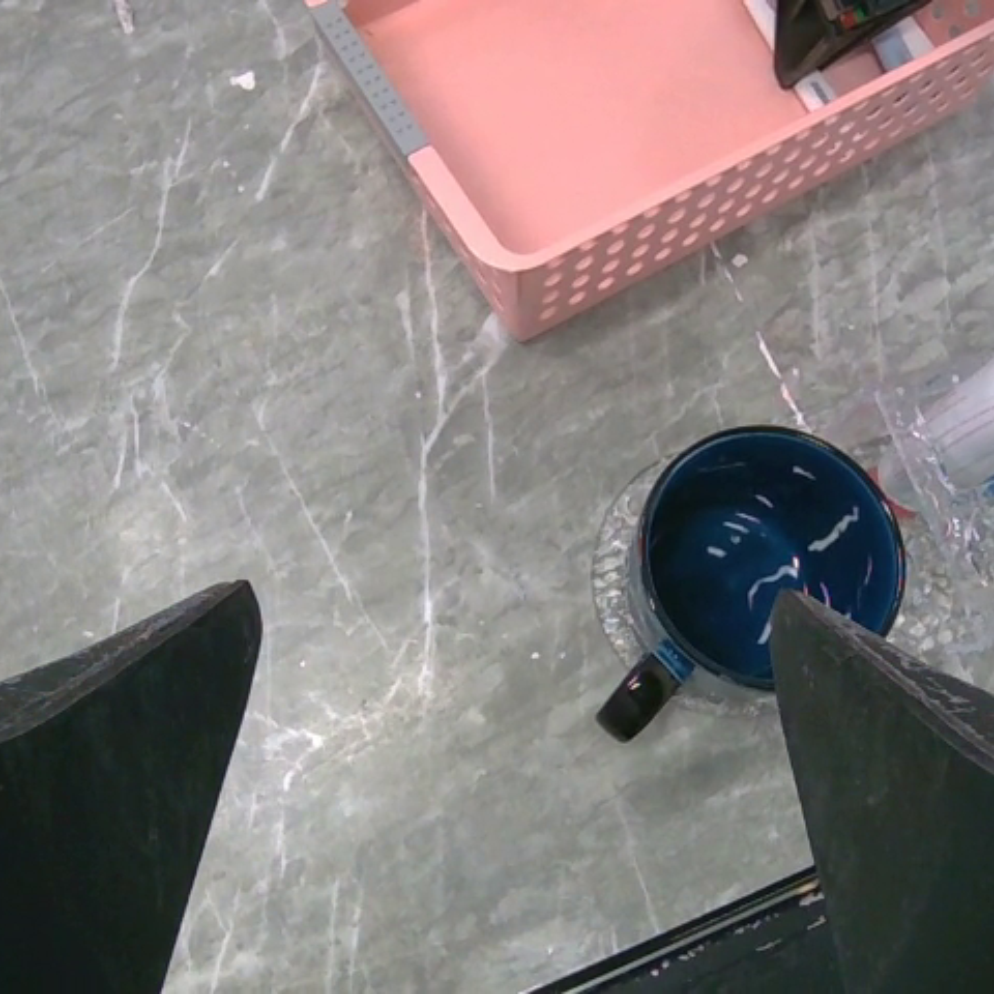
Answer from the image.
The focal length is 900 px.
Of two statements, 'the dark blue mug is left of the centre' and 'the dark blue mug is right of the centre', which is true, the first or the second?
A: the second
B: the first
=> A
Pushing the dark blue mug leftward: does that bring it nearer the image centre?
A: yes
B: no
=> A
